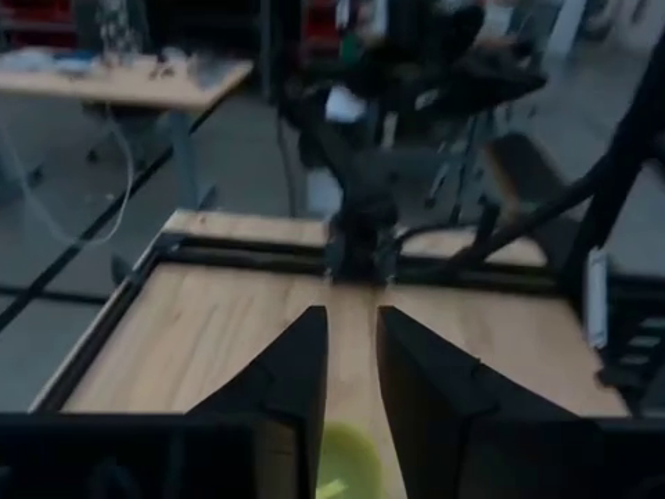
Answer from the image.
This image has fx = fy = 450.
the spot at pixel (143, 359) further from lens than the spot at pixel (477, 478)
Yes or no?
Yes.
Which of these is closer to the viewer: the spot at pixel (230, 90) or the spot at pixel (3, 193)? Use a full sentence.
Of the spot at pixel (230, 90) and the spot at pixel (3, 193), the lower depth value goes to the spot at pixel (230, 90).
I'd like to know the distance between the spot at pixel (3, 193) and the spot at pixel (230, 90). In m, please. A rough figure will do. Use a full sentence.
A string stretched from the spot at pixel (3, 193) to the spot at pixel (230, 90) would measure 1.83 m.
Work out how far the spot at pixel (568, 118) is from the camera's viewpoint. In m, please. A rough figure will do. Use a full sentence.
From the look of it, the spot at pixel (568, 118) is 4.15 m from the camera.
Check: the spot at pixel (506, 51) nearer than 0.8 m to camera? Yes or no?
Yes.
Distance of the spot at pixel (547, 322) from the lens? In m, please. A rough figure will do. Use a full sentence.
The distance from the camera to the spot at pixel (547, 322) is 0.74 m.
